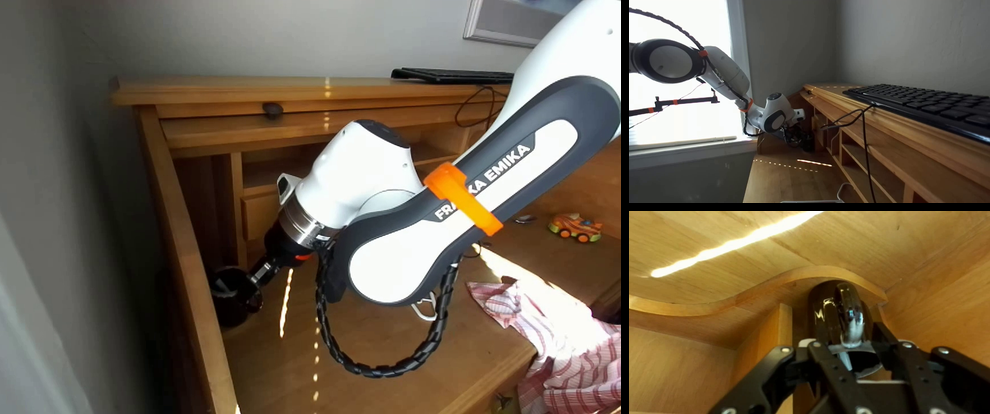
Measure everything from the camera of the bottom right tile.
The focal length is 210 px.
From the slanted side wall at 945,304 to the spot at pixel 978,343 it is 5 cm.
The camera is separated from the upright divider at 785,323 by 23 cm.
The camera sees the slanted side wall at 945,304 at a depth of 20 cm.
